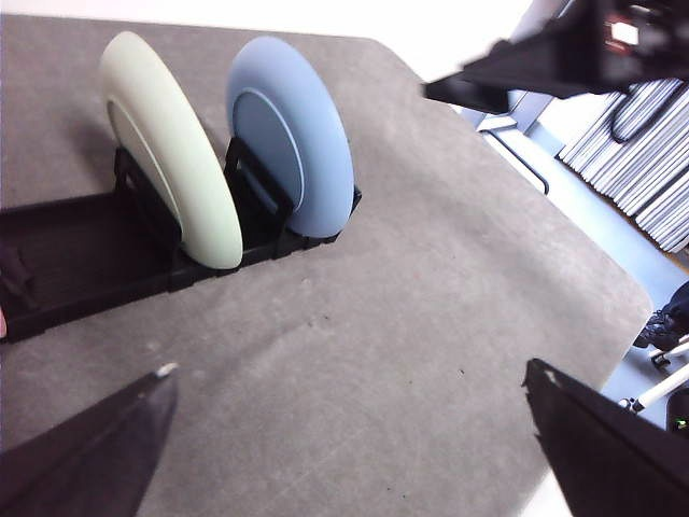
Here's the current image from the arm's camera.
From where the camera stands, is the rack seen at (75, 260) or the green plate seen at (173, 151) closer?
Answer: the green plate
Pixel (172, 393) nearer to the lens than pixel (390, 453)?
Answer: yep
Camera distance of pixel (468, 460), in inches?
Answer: 18.4 inches
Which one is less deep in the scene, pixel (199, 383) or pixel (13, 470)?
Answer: pixel (13, 470)
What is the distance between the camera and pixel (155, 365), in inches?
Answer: 15.5 inches
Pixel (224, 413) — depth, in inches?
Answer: 15.4 inches
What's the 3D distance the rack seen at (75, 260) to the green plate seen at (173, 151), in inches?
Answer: 6.6 inches
